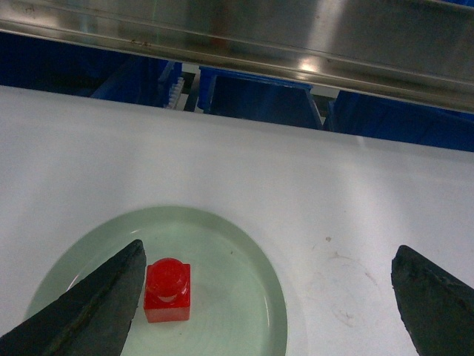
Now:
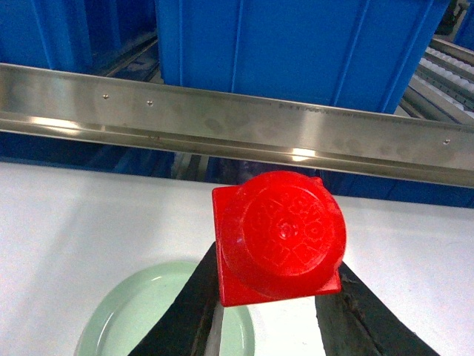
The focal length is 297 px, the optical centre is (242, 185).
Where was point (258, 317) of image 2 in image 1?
[285, 278]
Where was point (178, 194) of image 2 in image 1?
[174, 126]
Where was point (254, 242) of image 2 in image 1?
moved
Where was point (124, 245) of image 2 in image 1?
[102, 184]
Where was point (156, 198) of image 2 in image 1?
[145, 129]
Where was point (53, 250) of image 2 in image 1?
[0, 186]
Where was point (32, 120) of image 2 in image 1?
out of view
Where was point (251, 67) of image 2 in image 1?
out of view
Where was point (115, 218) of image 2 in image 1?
[89, 150]
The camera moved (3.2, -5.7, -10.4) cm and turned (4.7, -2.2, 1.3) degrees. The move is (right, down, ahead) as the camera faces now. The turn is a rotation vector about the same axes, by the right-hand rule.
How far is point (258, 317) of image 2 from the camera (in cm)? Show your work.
Same point in image 1: (285, 278)
Lens distortion: small
With the camera's turn undone = (285, 278) rotated by (-4.7, 2.2, -1.3) degrees = (301, 305)
Disparity in x = 301 − 258 = 43 px
Pixels from centre = 301 − 242 = 59 px
Depth = (focal length × move right − pixels from centre × move ahead) ÷ disparity = (297 × 3.2 − 59 × (-10.4)) ÷ 43 = (950.4 − (-613.6)) ÷ 43 = 1564 ÷ 43 = 36.4 cm
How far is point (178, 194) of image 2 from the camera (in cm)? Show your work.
Same point in image 1: (174, 126)
Lens distortion: small
With the camera's turn undone = (174, 126) rotated by (-4.7, 2.2, -1.3) degrees = (186, 153)
Disparity in y = 153 − 194 = -41 px
Pixels from centre = 153 − 185 = -32 px
Depth = (focal length × move down − pixels from centre × move ahead) ÷ disparity = (297 × (-5.7) − (-32) × (-10.4)) ÷ (-41) = (-1692.9 − 332.8) ÷ (-41) = -2025.7 ÷ (-41) = 49.4 cm
